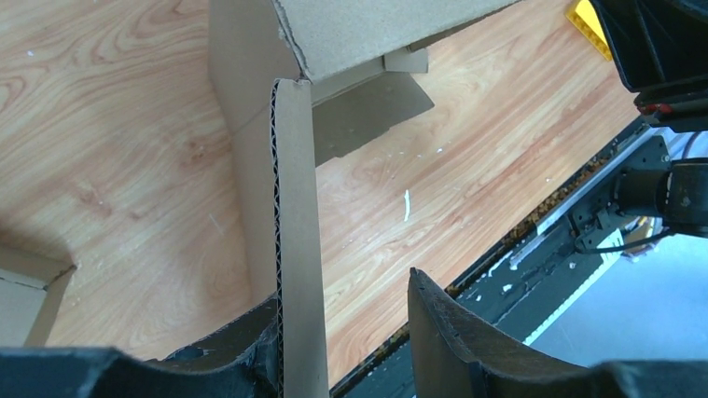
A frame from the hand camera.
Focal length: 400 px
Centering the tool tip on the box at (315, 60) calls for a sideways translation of 15mm left.
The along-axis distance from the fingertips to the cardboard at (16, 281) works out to 58mm.
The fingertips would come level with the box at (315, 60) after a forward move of 43mm.
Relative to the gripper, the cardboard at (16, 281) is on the left.
